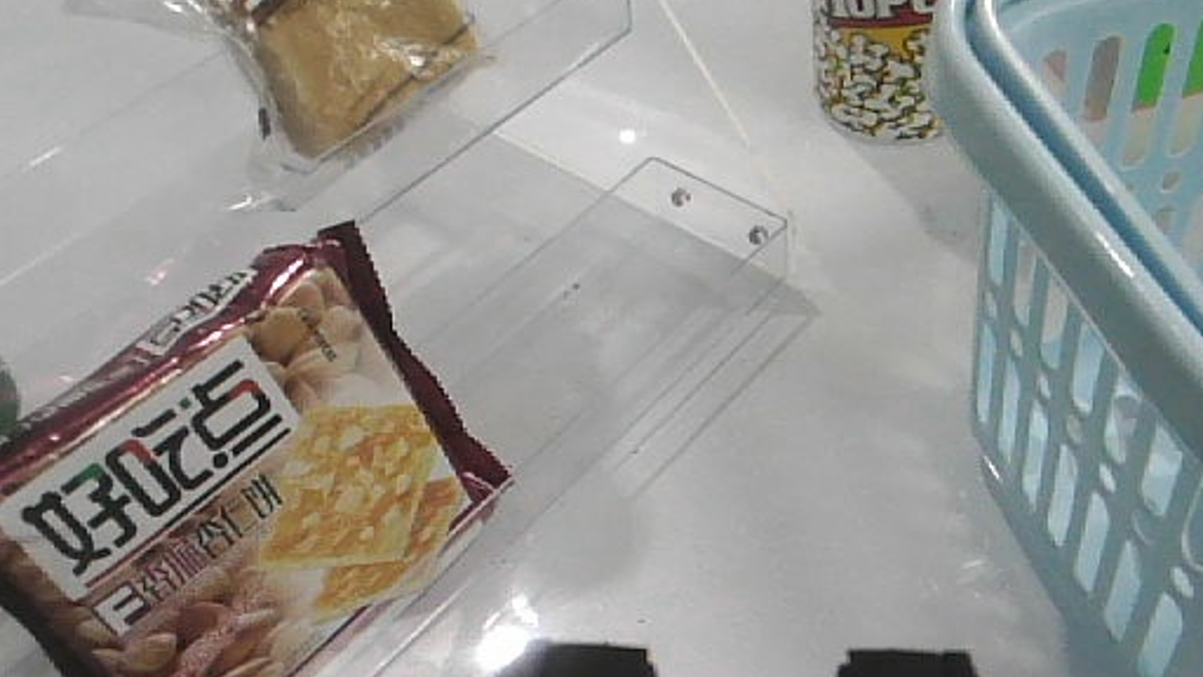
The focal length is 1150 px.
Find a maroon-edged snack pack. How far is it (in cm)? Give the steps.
Pixel: (261, 476)
Opposite edges: (126, 351), (345, 621)
Apparent size = √((345 − 126)² + (621 − 351)²) = 348 px
Real size ≈ 10.9 cm
Depth = focal length × real size ÷ apparent size = 1150 × 10.9 ÷ 348 = 36.0 cm
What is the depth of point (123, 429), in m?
0.316
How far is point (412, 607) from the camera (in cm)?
41.9
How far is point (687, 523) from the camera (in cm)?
44.4
